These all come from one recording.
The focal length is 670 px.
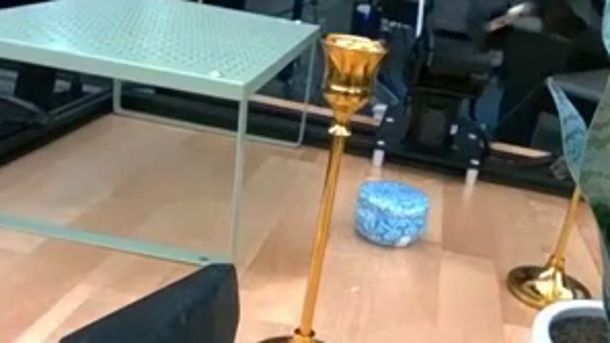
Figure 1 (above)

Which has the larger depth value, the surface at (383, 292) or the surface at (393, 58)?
The surface at (393, 58)
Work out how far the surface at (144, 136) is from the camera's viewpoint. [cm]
72.0 centimetres
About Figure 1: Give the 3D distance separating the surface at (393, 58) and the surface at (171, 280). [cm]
40.9 centimetres
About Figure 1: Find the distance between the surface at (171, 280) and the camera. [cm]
46.0 centimetres
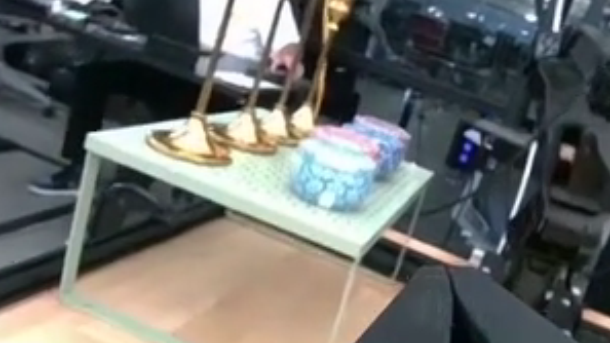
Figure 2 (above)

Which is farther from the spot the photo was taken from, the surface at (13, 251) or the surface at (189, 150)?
The surface at (13, 251)
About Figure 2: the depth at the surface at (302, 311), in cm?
62.9 centimetres
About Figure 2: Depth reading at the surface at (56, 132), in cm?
379.3 centimetres
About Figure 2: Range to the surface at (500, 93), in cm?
353.9 centimetres
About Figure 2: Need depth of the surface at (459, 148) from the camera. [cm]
366.2 centimetres
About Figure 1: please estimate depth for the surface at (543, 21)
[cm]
55.7 centimetres
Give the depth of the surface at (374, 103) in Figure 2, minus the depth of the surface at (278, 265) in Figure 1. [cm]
331.0 centimetres
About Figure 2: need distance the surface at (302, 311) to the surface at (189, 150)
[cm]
20.7 centimetres
